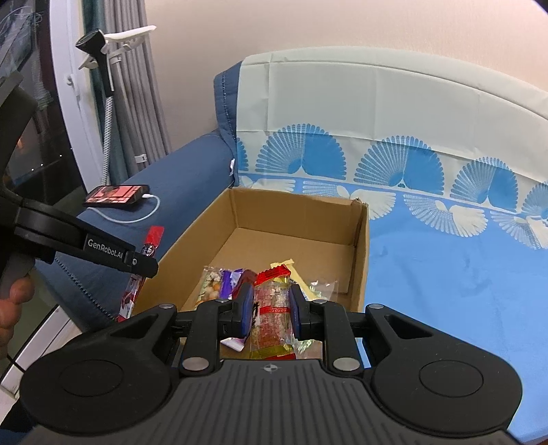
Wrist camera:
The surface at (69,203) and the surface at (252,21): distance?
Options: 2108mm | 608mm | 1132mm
1132mm
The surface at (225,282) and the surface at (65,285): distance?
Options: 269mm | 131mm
269mm
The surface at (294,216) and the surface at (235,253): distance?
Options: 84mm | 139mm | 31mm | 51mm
139mm
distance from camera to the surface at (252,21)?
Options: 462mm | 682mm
682mm
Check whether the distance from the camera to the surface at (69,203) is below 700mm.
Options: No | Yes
No
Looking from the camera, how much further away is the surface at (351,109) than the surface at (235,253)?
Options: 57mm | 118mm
118mm
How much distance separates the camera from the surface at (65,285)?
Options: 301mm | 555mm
301mm
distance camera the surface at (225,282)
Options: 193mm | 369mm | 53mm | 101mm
369mm
